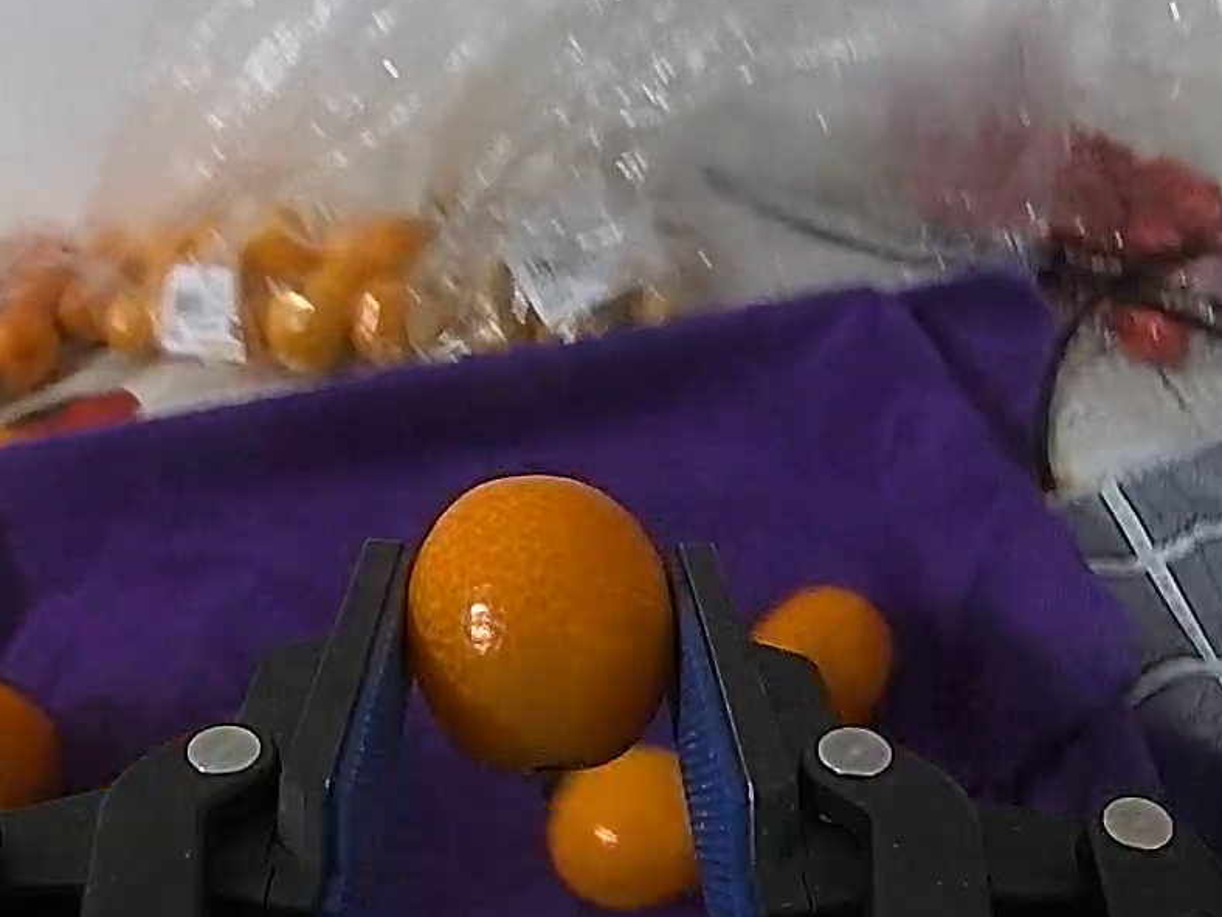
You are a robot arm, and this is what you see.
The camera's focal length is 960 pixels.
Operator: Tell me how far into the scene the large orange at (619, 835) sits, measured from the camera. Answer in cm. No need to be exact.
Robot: 16
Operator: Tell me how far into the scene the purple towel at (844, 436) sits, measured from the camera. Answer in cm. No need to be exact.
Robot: 25
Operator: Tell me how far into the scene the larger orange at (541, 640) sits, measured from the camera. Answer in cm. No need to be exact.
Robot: 10
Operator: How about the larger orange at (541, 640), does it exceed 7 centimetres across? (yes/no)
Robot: No.
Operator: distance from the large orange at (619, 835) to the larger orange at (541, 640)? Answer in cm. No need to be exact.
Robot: 9
